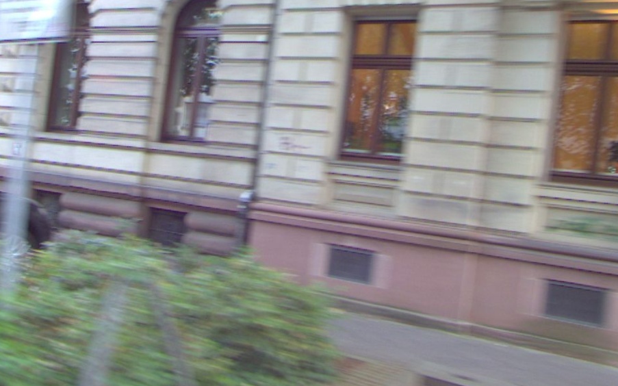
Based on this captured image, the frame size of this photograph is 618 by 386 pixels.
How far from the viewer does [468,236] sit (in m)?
7.83

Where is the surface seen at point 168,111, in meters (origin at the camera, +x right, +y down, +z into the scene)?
(-2.22, -1.23, 10.48)

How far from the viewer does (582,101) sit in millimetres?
13100

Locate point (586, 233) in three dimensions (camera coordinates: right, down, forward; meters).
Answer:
(3.05, 0.44, 7.68)

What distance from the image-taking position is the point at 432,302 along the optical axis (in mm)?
7957

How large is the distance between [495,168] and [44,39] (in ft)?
19.4

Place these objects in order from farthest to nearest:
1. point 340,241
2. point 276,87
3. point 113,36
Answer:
point 113,36
point 276,87
point 340,241

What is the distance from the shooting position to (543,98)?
7.75m

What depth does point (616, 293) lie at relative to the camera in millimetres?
7281

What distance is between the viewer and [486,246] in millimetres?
7883

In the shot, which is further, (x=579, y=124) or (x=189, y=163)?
(x=579, y=124)

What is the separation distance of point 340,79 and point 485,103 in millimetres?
1944

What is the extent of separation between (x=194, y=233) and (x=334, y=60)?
122 inches

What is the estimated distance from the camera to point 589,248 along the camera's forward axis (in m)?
7.54

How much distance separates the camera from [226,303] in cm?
504

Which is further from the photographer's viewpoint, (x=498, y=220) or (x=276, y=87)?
(x=276, y=87)

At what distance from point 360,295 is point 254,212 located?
1904 mm

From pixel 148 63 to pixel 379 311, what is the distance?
5149 mm

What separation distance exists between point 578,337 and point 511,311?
0.71 metres

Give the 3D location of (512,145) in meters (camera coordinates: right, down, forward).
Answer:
(2.29, -0.52, 7.86)

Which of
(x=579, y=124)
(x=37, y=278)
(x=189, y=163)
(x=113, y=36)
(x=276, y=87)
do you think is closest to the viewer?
(x=37, y=278)

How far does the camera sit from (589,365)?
23.3ft

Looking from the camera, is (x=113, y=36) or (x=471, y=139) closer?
(x=471, y=139)
